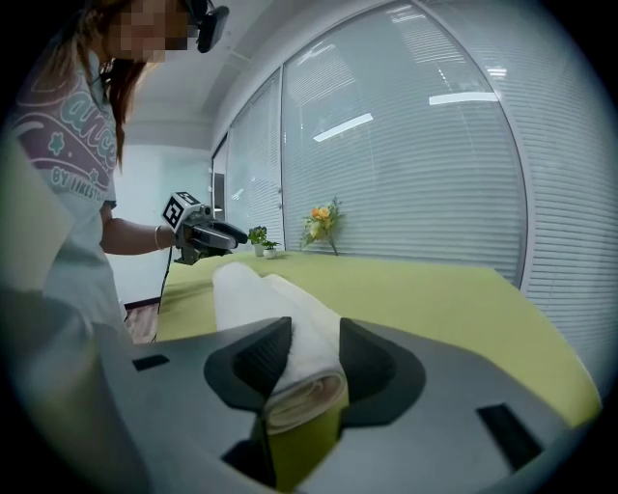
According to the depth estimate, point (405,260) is 46.6cm from the camera.
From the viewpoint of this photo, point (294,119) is 71.9cm away.
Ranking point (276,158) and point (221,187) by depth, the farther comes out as point (221,187).
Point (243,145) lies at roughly 118.1cm from the camera.
